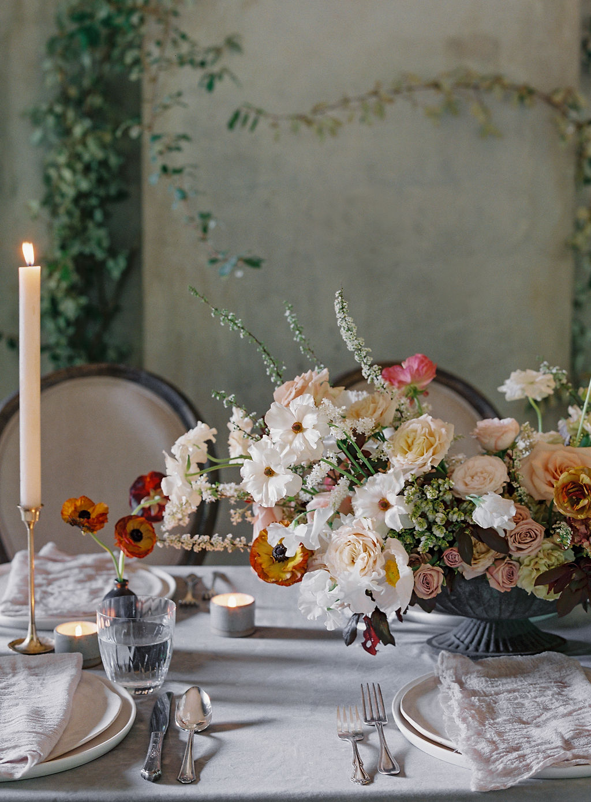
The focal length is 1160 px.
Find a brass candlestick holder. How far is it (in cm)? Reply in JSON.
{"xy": [30, 636], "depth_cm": 128.9}
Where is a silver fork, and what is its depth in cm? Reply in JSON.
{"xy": [379, 725], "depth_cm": 109.7}
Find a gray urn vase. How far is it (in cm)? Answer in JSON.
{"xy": [493, 621], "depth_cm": 127.0}
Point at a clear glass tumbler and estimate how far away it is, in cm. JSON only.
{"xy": [137, 640], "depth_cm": 119.2}
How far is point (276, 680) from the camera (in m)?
1.232
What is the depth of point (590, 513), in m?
1.138
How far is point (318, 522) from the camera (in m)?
1.128
